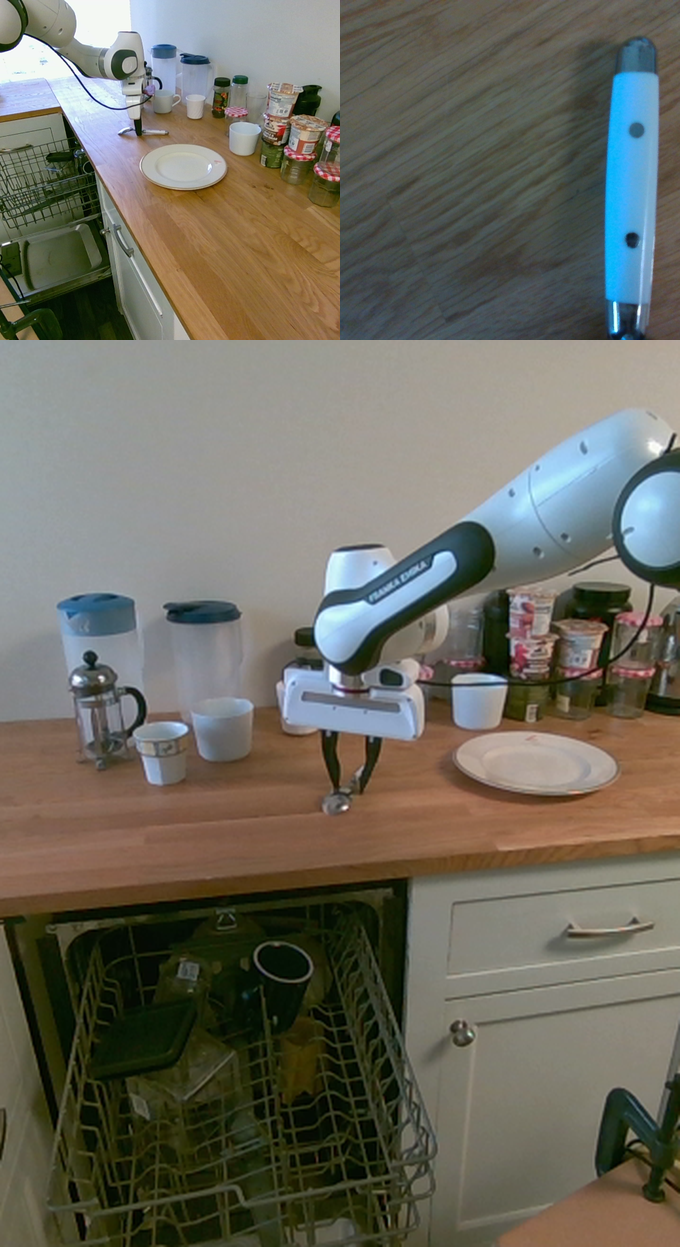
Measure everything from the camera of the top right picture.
how far away is the spot at pixel (632, 97) from the camera in this shot
Tell me briefly.
About 0.134 metres from the camera.
How far is the spot at pixel (588, 268) from me, looking through this camera? Tell me briefly.
About 0.147 metres.
Compute the depth of the white handle @ (632, 191) in camera coordinates. Answer in a sentence.
The white handle @ (632, 191) sits about 0.131 metres away.
